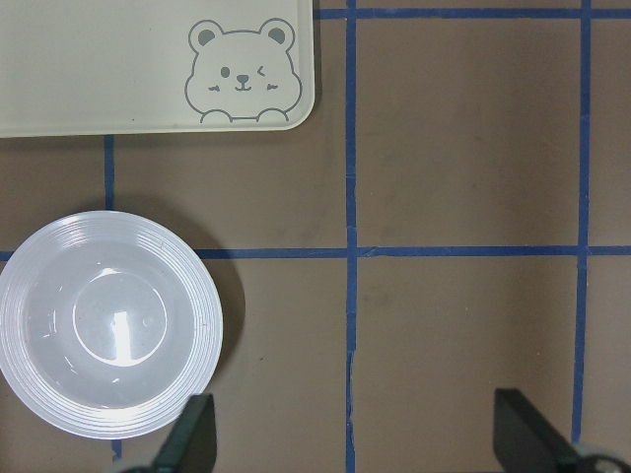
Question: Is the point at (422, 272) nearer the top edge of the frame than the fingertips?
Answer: yes

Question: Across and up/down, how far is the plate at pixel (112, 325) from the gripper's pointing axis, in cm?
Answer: left by 22.3 and down by 6.8

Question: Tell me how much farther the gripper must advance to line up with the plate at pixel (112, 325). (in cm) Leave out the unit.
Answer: 30.4

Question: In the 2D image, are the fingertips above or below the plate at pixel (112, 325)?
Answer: below

